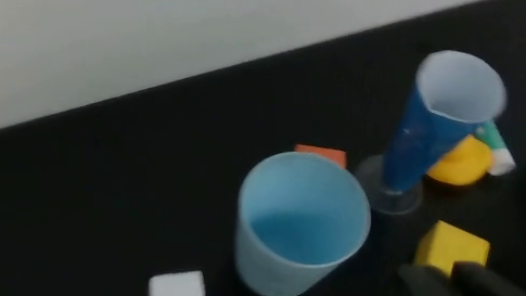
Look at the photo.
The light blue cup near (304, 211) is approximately 79 millimeters in width.
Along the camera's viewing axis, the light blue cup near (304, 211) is 465 millimeters out.
